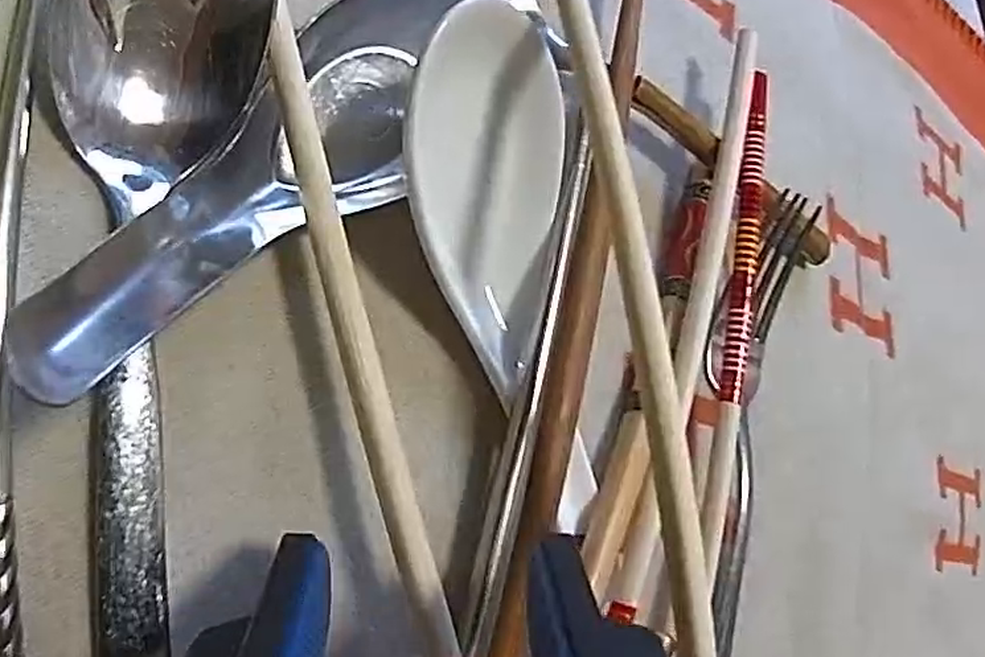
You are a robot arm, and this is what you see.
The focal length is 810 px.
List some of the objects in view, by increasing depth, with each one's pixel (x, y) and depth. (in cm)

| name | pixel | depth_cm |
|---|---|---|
| wooden chopstick | [607, 526] | 16.2 |
| wooden chopstick | [713, 267] | 18.0 |
| wooden chopstick | [652, 101] | 18.4 |

